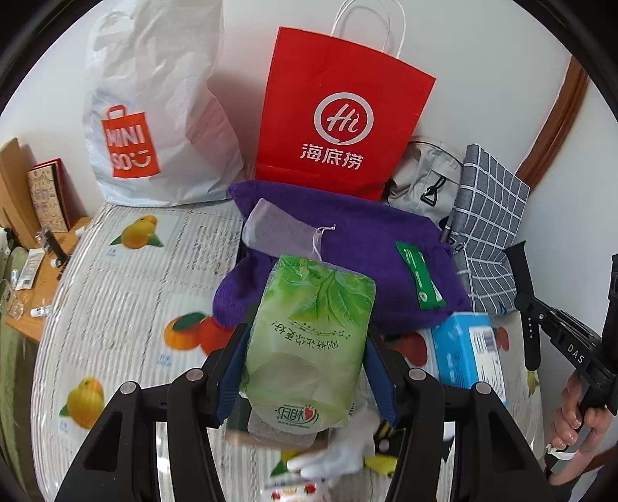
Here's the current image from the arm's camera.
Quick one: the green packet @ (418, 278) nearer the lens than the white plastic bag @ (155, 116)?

Nope

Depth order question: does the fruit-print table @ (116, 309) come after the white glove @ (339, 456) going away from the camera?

Yep

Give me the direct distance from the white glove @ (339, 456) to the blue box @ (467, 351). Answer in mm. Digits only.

192

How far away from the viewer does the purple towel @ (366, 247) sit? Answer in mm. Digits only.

358

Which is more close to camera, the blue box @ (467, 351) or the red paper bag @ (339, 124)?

blue box

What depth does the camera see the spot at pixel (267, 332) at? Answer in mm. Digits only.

99

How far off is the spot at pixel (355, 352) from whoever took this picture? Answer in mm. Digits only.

98

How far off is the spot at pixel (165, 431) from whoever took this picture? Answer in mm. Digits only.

160

